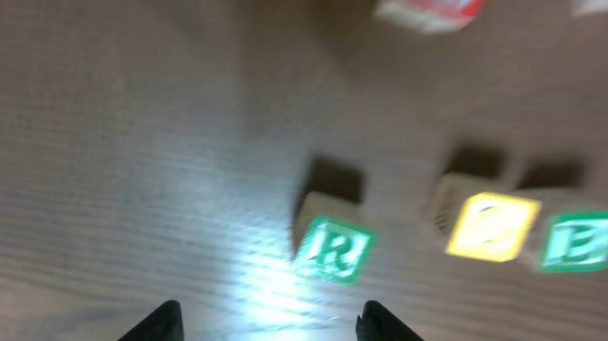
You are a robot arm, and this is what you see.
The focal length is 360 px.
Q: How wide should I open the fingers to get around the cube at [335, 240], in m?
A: 0.040 metres
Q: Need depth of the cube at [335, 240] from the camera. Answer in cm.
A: 15.9 centimetres
